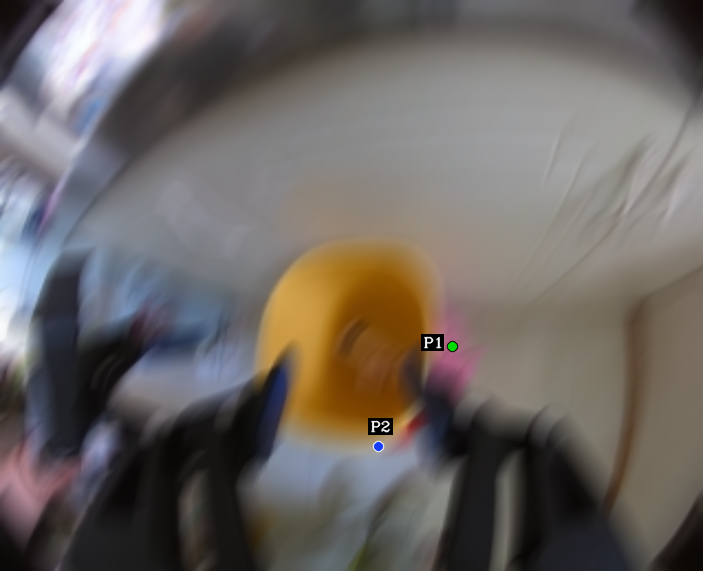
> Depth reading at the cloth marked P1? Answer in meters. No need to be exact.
0.47 metres
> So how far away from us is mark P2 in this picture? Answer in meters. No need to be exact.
0.69 metres
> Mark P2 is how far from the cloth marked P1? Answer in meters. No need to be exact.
0.43 metres
